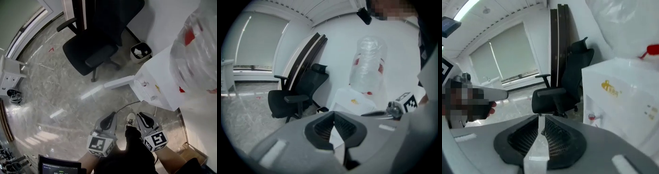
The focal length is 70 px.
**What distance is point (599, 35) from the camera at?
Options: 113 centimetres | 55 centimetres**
55 centimetres

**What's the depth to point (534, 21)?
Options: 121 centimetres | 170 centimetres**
170 centimetres

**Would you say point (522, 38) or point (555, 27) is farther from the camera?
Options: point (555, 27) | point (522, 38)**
point (522, 38)

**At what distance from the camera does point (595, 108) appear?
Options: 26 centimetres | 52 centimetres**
26 centimetres

